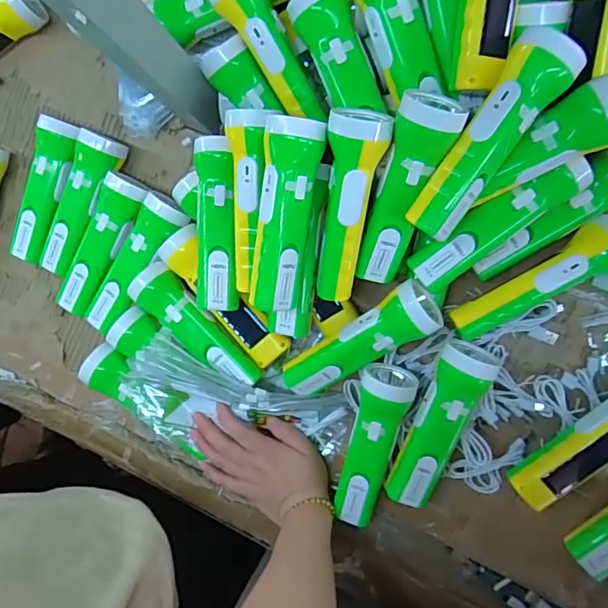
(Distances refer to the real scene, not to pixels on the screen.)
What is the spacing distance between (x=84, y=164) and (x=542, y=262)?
50.0 cm

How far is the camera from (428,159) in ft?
1.346

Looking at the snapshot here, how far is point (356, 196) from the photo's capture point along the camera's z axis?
1.405ft

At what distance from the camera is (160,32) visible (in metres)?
0.417

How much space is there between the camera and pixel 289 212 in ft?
1.431

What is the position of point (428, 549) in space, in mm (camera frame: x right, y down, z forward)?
(134, 265, 542)

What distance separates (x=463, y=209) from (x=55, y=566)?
1.528ft

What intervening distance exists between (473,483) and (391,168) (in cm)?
33.7

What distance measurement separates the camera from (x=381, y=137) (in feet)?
1.342

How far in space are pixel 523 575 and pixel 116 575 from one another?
0.409 metres

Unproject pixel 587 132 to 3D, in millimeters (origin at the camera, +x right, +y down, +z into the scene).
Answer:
(222, -135, 393)

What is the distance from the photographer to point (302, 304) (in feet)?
1.637

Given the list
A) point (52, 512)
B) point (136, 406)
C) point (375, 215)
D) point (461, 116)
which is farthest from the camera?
point (136, 406)

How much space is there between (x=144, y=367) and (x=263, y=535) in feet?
0.770

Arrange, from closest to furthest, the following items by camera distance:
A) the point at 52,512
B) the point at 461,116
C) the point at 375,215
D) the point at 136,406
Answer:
1. the point at 461,116
2. the point at 375,215
3. the point at 52,512
4. the point at 136,406

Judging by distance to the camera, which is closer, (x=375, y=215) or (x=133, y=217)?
(x=375, y=215)

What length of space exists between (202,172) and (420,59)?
22.5 centimetres

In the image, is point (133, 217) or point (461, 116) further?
point (133, 217)

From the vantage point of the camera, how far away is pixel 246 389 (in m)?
0.532

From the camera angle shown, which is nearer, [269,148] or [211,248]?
[269,148]

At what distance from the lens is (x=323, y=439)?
22.14 inches

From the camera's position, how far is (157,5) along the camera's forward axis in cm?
49.6

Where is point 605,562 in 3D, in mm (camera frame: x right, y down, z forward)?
(287, 246, 478)
